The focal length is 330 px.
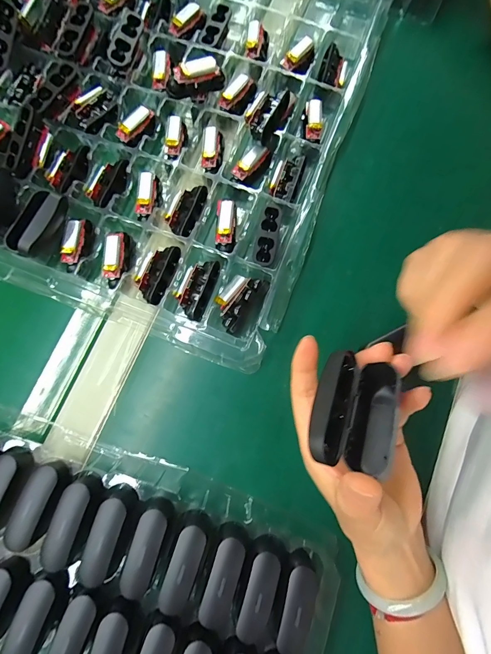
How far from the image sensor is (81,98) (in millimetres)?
338

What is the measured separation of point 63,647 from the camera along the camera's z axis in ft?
0.760

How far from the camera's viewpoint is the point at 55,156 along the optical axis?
34.1cm

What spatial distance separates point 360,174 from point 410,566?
0.367 m

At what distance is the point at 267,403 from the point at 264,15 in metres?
0.429

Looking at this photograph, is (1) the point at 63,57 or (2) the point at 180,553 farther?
(1) the point at 63,57

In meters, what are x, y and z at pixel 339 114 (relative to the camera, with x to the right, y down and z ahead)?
(0.095, -0.215, 0.332)

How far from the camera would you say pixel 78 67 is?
35.1cm

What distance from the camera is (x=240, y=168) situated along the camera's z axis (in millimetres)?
325

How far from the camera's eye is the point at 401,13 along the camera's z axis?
15.50 inches

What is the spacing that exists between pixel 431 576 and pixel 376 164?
1.289 ft

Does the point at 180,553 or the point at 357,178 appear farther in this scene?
the point at 357,178

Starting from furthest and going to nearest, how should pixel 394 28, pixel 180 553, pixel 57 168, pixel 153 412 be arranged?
pixel 394 28, pixel 57 168, pixel 153 412, pixel 180 553

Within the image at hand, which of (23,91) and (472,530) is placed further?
(23,91)

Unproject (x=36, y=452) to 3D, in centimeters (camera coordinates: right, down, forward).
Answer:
(-17.4, 10.5, 27.3)

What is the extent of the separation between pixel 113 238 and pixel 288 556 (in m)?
0.312

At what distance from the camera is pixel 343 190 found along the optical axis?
35.9 cm

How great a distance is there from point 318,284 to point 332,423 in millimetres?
197

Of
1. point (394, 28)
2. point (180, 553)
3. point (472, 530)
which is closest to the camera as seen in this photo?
point (472, 530)

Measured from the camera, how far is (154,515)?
9.92 inches

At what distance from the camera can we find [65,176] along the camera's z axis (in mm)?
335

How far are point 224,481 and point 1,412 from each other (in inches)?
8.34

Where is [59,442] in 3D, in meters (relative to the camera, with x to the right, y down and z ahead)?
(-0.165, 0.102, 0.290)
